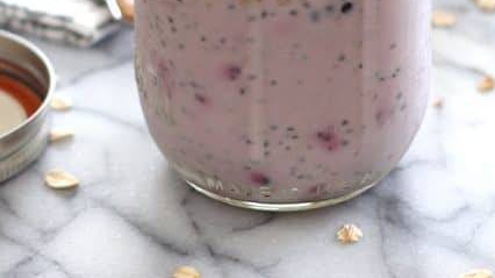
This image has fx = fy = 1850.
<question>How far back from the lens is the pink yogurt at (286,84), in millimeters?</question>
<answer>482 mm</answer>
